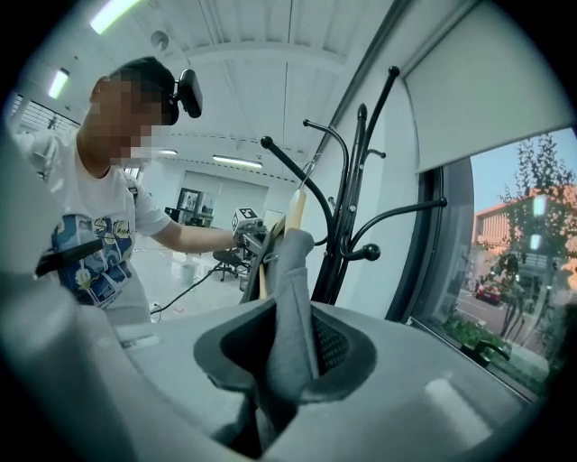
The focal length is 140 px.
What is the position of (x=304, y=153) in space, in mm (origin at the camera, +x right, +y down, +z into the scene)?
(299, -1591, 2594)

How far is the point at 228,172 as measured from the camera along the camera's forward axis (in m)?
4.219

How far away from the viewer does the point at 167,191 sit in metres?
3.994

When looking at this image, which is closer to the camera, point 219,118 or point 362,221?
point 362,221

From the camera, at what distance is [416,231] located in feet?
1.503

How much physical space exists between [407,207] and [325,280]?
224mm

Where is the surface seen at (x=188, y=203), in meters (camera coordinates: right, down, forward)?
(-3.684, -0.988, 4.252)

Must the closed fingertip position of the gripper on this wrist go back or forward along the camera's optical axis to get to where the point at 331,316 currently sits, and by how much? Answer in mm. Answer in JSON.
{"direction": "back", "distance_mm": 28}

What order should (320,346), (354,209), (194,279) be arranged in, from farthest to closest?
(194,279) → (354,209) → (320,346)

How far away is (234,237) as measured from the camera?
414 millimetres

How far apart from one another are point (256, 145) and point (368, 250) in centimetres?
311.9

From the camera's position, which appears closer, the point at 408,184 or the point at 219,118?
the point at 408,184

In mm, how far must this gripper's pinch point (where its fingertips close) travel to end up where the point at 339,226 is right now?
199

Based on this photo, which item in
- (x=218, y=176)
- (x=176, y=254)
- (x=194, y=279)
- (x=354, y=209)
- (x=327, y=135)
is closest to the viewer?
(x=354, y=209)

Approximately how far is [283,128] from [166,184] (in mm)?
4990

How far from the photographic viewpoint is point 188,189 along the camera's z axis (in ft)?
13.842

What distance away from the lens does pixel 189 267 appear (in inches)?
80.59

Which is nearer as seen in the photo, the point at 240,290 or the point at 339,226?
the point at 339,226

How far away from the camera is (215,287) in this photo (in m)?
2.228

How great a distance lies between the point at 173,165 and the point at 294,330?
6388 millimetres

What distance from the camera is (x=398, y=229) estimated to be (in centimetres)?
47.2

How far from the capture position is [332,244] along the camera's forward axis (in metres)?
0.263

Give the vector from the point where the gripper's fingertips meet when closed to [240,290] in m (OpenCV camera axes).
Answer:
(-0.956, 1.105, 2.327)

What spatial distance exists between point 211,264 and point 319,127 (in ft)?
11.856

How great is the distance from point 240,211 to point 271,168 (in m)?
3.769

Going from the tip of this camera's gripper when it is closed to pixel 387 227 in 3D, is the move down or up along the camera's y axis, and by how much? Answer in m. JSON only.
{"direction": "up", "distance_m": 0.064}

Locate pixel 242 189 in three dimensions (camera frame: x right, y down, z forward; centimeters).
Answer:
(-157.6, -139.6, 433.1)
